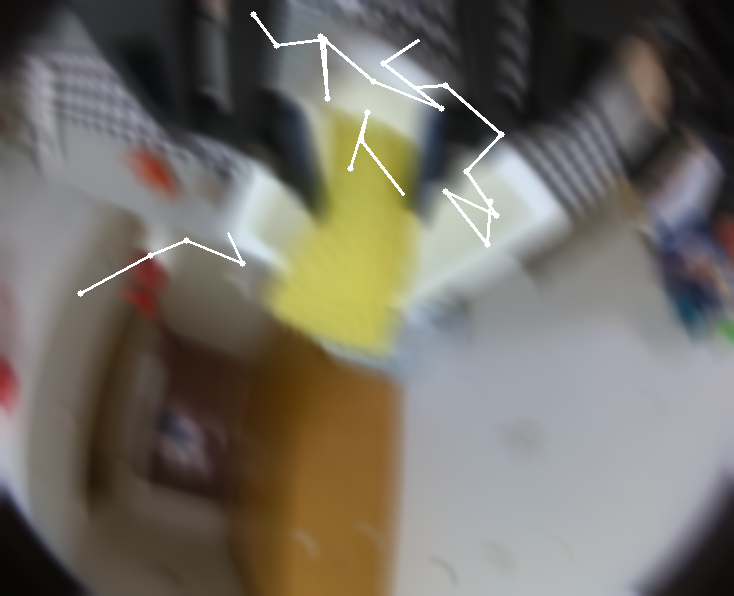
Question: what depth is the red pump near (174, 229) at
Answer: 24.8 cm

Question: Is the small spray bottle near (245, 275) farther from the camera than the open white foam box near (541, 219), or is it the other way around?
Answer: the small spray bottle

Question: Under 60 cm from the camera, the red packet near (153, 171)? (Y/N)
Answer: Y

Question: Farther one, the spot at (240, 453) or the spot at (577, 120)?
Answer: the spot at (240, 453)

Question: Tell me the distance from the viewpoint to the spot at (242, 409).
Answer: 254.7 cm

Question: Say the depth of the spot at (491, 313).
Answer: 120.9 cm

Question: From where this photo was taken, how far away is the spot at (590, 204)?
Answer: 87.8 cm

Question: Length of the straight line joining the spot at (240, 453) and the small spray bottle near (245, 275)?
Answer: 259.6 cm

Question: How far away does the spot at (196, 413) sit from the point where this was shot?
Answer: 278.7 cm

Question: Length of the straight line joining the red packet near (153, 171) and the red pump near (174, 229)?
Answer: 13.0 cm

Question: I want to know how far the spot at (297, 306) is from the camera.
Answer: 11.8 cm

